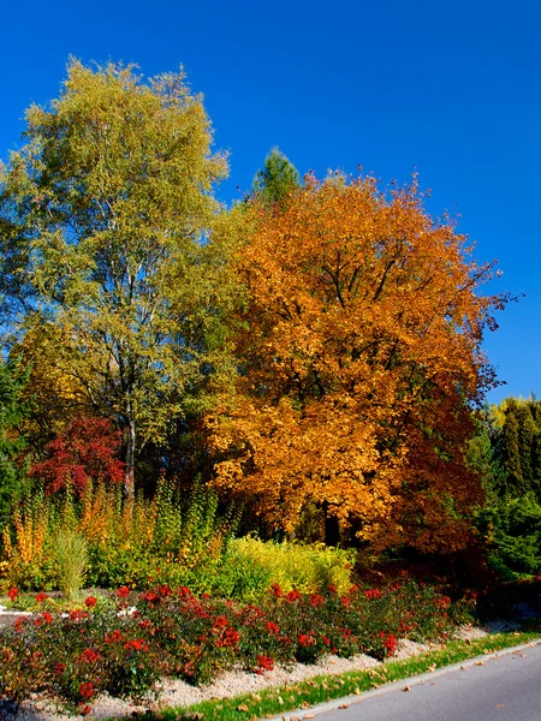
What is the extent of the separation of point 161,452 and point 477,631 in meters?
14.0

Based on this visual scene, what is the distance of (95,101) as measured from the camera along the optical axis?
18.0 meters

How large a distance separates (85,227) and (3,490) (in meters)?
9.86

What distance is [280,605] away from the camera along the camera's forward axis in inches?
356

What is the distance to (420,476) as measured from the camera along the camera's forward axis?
1375 centimetres

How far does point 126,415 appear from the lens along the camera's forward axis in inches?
680

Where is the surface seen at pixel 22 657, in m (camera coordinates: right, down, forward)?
(-2.39, 2.87, 5.67)

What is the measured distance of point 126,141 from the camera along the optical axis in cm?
1836

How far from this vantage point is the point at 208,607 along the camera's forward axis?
26.2 feet

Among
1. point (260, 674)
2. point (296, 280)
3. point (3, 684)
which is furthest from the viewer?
point (296, 280)

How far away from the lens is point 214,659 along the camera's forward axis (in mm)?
6934

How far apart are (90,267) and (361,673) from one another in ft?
44.6

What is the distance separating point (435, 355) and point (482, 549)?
591cm

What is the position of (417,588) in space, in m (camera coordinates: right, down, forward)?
(2.99, 4.62, 11.93)

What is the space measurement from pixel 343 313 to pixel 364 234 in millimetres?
2115

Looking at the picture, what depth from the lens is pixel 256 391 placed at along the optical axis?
16.3 meters

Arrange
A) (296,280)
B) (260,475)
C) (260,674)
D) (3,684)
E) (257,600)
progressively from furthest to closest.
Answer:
(296,280), (260,475), (257,600), (260,674), (3,684)

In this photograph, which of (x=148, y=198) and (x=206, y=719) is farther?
(x=148, y=198)

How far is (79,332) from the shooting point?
16.6m

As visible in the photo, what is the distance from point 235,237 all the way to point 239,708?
50.8 feet

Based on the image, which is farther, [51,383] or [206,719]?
[51,383]

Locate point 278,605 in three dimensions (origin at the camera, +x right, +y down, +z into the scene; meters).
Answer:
(0.12, 3.76, 9.04)

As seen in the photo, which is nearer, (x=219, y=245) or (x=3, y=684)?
(x=3, y=684)
